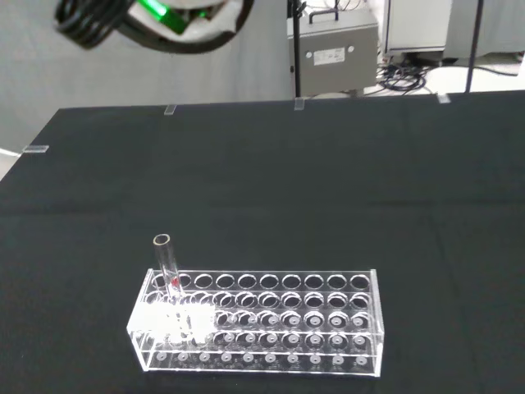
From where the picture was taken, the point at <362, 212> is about seven hundred fifteen millimetres away.
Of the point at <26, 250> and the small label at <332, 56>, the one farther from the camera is the small label at <332, 56>.
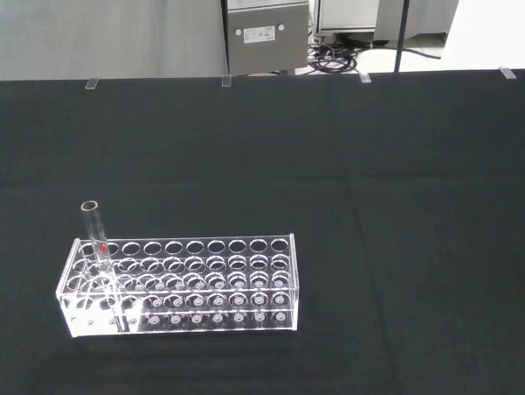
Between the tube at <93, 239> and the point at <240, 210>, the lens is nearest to the tube at <93, 239>.
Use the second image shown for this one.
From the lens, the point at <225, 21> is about two thousand thirteen millimetres away.
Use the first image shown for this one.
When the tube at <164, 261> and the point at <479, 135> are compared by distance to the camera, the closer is the tube at <164, 261>.
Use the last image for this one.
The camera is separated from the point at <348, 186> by seven hundred ninety-four millimetres.
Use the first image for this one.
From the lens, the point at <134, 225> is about seven hundred thirty-five millimetres away.
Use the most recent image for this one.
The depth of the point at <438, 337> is five hundred ninety-one millimetres.
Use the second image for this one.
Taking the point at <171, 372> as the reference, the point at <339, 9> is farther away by one thousand nine hundred fifty-four millimetres.
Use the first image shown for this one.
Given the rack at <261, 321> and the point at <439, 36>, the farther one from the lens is the point at <439, 36>.
